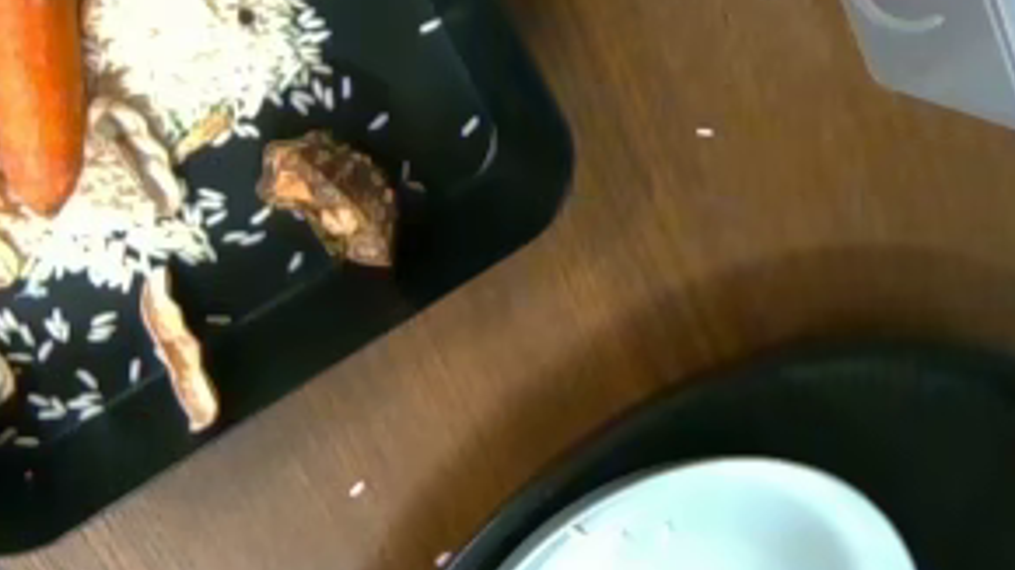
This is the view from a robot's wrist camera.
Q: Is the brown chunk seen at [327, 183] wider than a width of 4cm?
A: no
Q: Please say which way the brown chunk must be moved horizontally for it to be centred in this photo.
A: right
